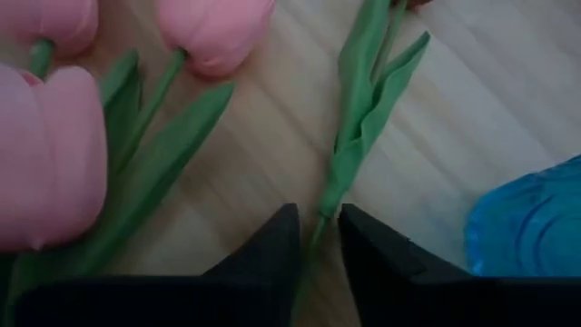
**Tell me how far the end effector's fingertips are from the blue vase at pixel <526, 218>. I need it in mm.**
Something like 64 mm.

